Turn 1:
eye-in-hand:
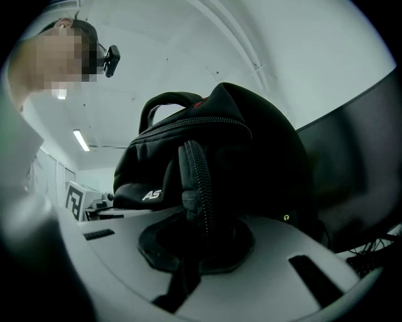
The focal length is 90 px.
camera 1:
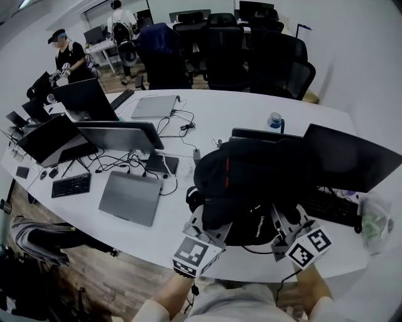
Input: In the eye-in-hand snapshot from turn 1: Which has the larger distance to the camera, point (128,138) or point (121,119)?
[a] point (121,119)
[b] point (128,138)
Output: [b]
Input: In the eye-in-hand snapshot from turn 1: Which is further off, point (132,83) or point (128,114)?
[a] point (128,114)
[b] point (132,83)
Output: [a]
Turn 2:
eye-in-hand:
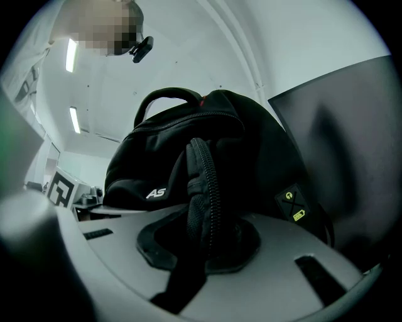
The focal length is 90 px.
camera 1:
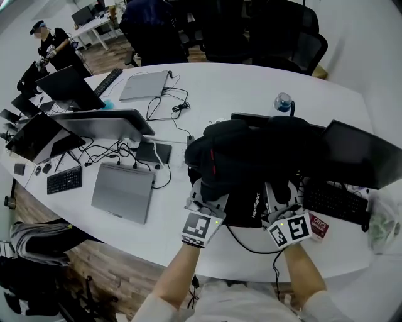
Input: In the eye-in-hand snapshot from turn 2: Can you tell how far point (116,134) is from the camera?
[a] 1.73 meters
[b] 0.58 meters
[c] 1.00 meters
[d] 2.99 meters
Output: [d]
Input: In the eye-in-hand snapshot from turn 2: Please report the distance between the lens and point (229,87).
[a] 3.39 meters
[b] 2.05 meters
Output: [b]
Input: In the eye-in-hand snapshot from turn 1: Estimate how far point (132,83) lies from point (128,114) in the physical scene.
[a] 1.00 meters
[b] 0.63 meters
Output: [a]
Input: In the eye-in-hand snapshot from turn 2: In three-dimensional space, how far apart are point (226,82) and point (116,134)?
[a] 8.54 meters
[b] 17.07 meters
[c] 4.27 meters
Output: [c]
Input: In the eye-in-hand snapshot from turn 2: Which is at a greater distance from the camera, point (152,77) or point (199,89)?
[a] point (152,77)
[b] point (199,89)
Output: [b]
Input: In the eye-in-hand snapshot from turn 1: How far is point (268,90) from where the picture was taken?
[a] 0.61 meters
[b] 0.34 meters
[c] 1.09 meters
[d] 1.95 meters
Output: [d]
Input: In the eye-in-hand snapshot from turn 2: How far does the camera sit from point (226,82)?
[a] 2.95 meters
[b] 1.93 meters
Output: [b]
